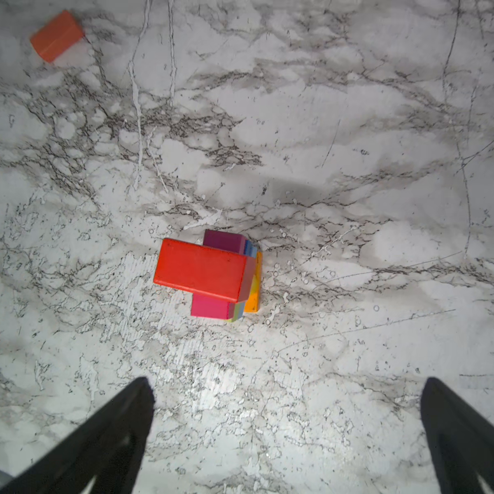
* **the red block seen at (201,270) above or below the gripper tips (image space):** above
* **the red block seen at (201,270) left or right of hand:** left
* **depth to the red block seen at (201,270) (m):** 0.18
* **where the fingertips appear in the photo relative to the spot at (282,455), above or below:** above
